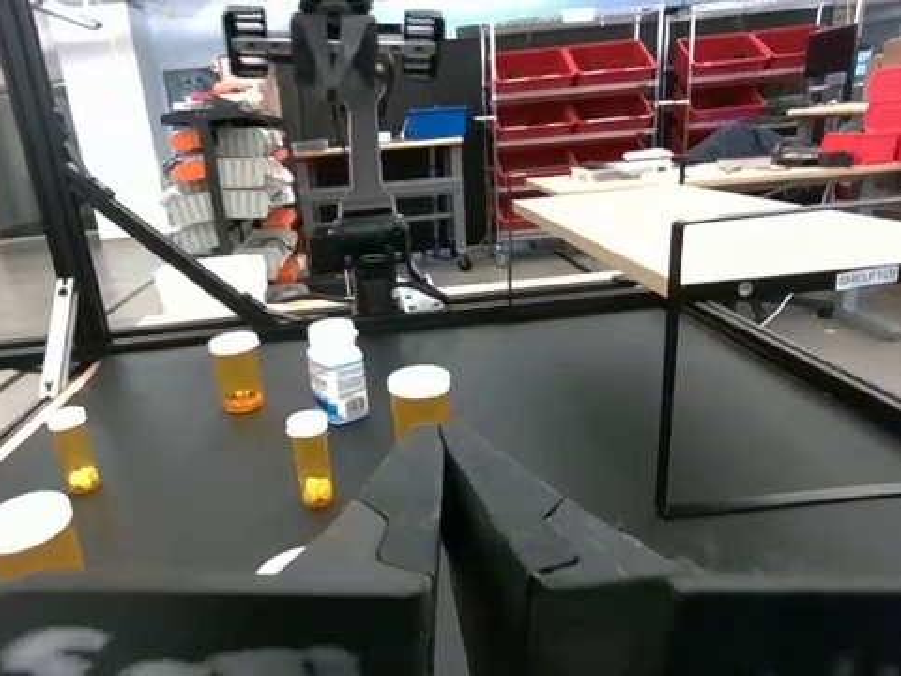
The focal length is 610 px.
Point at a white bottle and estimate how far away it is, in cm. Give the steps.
Location: (333, 353)
Opposite edges: (330, 320), (343, 423)
Apparent span = √((343 − 330)² + (423 − 320)²) = 104 px
Real span ≈ 9.0 cm
Distance = focal length × real span / apparent span = 610 × 9.0 / 104 = 52.8 cm
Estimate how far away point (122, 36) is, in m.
4.784
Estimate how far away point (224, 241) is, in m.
2.769
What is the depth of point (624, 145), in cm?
437.4
